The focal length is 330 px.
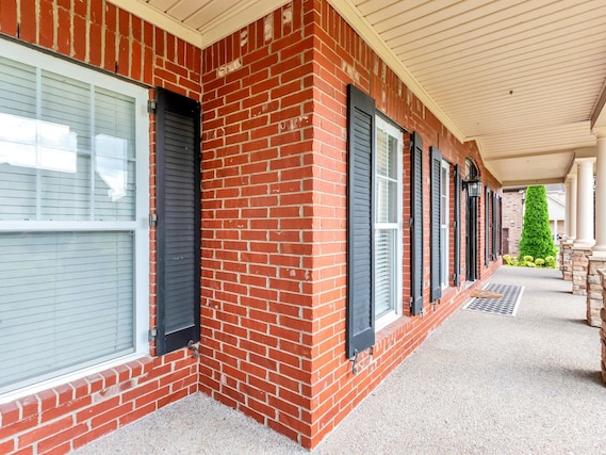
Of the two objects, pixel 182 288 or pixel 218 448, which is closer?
pixel 218 448

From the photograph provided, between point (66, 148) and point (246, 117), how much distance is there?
1.06 meters

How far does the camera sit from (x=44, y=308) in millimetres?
1757

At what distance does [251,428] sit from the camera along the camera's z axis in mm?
2070

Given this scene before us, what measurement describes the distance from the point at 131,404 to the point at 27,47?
2.10 m

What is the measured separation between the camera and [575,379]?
2.87 metres

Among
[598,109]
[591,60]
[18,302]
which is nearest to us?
[18,302]

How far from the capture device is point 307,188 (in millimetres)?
1888

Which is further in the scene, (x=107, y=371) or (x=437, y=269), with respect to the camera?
(x=437, y=269)

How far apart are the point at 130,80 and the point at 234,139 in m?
0.72

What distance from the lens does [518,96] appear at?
145 inches

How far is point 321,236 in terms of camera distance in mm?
1941

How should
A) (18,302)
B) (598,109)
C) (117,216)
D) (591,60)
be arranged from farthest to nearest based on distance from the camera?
(598,109) → (591,60) → (117,216) → (18,302)

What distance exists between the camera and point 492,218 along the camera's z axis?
31.8ft

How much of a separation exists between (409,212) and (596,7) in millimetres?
1880

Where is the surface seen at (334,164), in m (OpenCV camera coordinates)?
(0.20, -0.39, 2.06)

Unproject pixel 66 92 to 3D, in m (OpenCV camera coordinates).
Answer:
(-1.33, -0.76, 1.82)

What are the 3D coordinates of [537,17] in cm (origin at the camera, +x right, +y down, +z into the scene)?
(157, -141, 228)

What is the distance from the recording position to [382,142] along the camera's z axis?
3.06 m

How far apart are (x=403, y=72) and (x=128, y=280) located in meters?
2.81

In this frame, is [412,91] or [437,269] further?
[437,269]

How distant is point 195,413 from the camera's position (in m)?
2.20

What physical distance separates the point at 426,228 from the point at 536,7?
2.11 m
